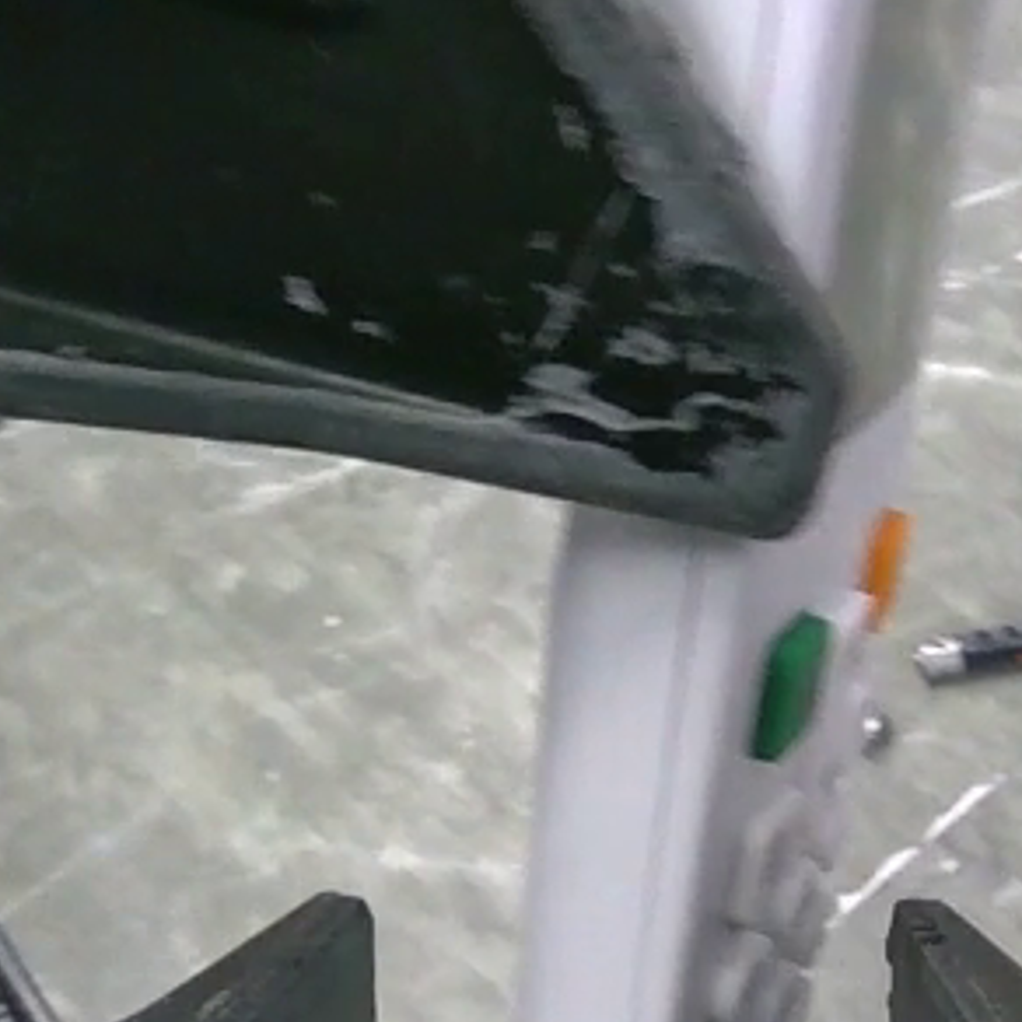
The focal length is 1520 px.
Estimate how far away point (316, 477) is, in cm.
42.2
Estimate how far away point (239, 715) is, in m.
0.402
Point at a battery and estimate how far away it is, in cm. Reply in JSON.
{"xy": [1006, 649], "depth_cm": 36.3}
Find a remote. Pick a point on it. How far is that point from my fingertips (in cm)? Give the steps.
Where the fingertips would meet: pixel (619, 929), depth ~ 14.9 cm
Remote: pixel (820, 8), depth ~ 8.1 cm
Ahead = object depth - fingertip depth = 8.1 - 14.9 = -6.8 cm
Right of the fingertips ~ 1.3 cm
Down from the fingertips ~ -5.8 cm
Total distance = sqrt(ahead**2 + right**2 + down**2) = sqrt((-6.8)**2 + 1.3**2 + (-5.8)**2) = 9.0 cm
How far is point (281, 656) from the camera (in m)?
0.406
